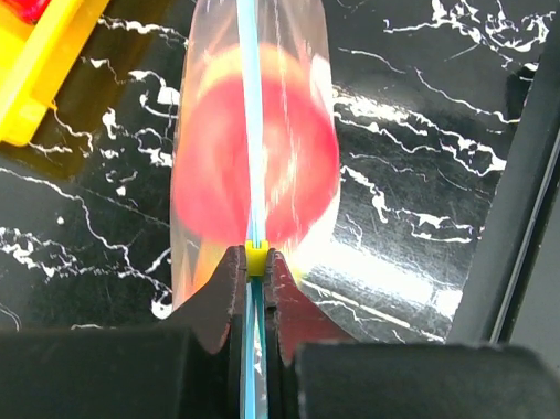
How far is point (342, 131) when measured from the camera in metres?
0.325

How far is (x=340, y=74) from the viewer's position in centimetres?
33.0

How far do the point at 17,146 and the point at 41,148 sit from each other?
16 mm

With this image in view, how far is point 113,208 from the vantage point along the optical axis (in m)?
0.308

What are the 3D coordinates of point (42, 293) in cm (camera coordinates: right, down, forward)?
(-16.9, 6.0, 29.8)

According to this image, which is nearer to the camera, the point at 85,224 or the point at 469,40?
the point at 85,224

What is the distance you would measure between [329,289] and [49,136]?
0.774ft

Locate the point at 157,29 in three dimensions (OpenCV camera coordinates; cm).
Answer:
(-9.5, -14.0, 32.8)

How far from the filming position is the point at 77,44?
31.1 cm

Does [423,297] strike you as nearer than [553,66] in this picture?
Yes

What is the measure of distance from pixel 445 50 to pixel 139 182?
255 mm

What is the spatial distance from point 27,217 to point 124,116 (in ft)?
0.336

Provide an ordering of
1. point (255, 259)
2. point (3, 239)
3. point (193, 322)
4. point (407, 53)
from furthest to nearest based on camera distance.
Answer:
1. point (407, 53)
2. point (3, 239)
3. point (255, 259)
4. point (193, 322)

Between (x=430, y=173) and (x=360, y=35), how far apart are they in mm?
120

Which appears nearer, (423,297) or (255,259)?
(255,259)

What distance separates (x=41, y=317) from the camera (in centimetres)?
29.6

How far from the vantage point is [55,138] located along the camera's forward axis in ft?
1.027

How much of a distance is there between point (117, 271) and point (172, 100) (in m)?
0.133

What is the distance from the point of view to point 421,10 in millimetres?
340

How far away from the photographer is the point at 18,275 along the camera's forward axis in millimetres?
299

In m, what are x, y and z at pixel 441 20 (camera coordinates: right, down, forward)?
(0.127, -0.149, 0.340)

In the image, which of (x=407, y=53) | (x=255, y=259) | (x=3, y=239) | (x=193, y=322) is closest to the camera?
(x=193, y=322)

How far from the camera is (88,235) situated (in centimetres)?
30.5
